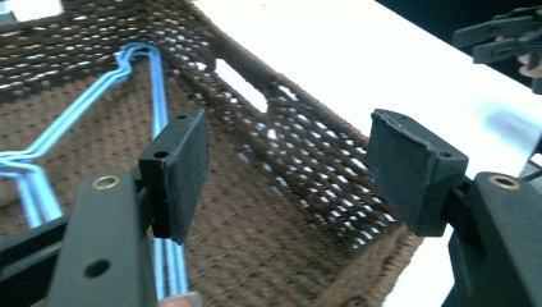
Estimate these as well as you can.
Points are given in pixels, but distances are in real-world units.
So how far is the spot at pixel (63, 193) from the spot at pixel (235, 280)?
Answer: 16.8 centimeters
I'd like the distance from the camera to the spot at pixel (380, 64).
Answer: 48.1 centimeters
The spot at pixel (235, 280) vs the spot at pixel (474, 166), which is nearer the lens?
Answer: the spot at pixel (235, 280)
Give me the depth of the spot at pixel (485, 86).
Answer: 49.8 centimeters
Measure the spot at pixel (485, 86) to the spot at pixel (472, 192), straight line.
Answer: 56.1 centimeters
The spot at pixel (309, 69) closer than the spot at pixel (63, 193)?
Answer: no
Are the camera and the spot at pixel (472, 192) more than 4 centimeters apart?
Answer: yes
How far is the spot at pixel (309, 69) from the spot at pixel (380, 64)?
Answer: 14.1 centimeters
